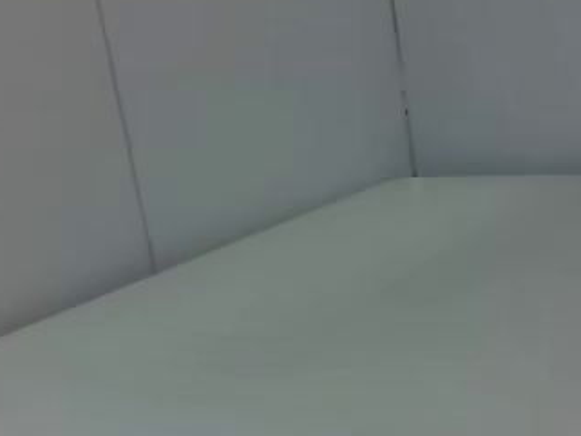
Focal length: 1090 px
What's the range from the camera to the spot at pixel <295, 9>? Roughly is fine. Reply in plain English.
I'd say 1.2 metres.
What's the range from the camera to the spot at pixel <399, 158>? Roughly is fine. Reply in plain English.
I'd say 1.3 metres.
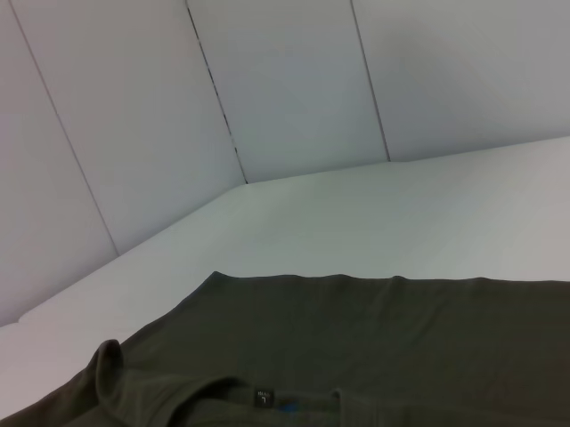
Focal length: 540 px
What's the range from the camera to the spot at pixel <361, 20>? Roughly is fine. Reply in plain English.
I'd say 1.0 metres.
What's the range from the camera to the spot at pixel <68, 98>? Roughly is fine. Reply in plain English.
I'd say 0.9 metres.
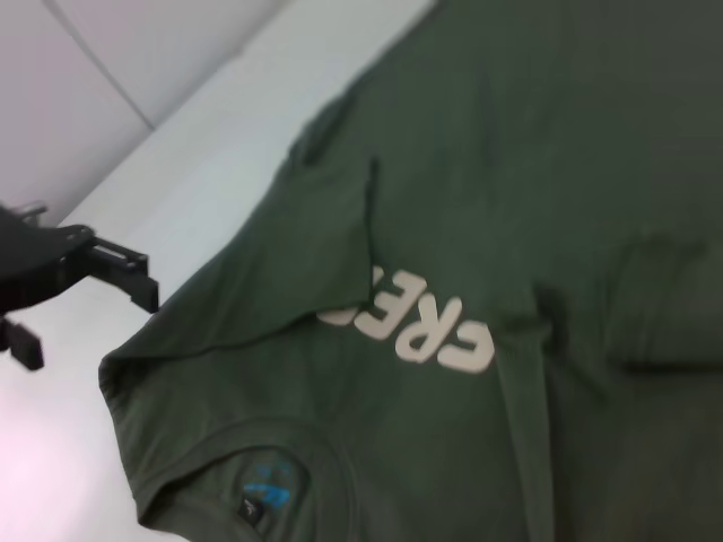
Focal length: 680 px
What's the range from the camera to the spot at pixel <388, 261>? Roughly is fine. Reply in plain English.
I'd say 0.5 metres.
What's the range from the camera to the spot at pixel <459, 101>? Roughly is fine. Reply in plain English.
I'd say 0.6 metres.
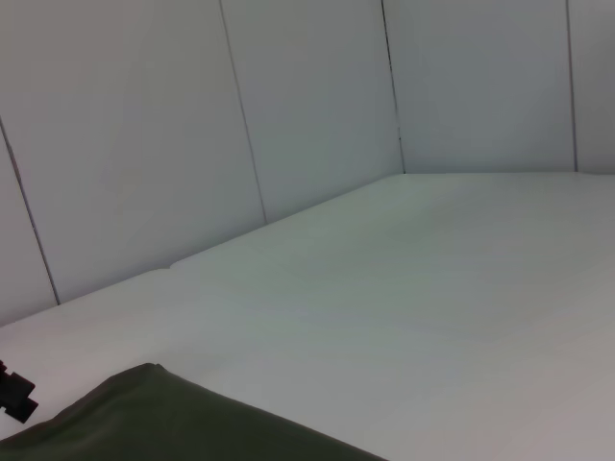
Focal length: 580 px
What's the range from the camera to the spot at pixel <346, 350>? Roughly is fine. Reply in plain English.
I'd say 0.5 metres.
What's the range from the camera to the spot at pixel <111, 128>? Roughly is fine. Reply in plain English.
I'd say 0.9 metres.
